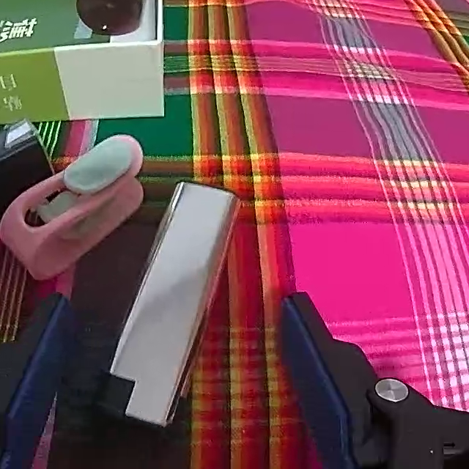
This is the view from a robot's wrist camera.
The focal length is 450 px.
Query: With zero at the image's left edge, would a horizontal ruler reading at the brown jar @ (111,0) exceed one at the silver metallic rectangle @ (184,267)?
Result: No.
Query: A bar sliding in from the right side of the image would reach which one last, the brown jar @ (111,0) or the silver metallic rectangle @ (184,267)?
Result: The brown jar.
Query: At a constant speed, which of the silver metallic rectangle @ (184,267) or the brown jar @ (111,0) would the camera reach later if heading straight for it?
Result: The brown jar.
